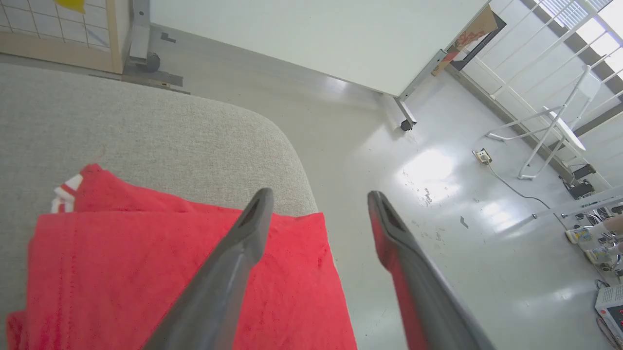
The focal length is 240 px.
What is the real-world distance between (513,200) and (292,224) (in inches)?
69.71

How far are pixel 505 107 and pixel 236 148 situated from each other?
3.253m

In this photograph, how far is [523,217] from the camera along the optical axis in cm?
140.0

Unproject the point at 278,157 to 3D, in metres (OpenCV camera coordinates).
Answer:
(-0.044, -0.021, 0.319)

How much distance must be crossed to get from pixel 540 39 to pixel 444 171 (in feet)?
7.151

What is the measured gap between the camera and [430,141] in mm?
1388

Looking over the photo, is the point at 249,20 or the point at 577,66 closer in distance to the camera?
the point at 249,20

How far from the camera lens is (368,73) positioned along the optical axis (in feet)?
3.665

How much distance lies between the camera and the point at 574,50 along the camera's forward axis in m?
2.086

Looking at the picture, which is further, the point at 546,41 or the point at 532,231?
the point at 546,41

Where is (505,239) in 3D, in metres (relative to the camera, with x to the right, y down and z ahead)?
(0.942, 0.322, 1.148)

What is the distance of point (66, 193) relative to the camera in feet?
0.556

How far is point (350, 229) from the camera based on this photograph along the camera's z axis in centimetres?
74.7

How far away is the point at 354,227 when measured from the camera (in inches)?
29.86

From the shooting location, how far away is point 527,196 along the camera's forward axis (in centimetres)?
161.5

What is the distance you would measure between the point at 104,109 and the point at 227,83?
725 mm

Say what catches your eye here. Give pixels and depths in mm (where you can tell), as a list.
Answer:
- garment (146,272)
- white rack (559,127)
- wheeled whiteboard (316,39): 910 mm

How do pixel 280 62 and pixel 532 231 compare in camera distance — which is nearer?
pixel 280 62
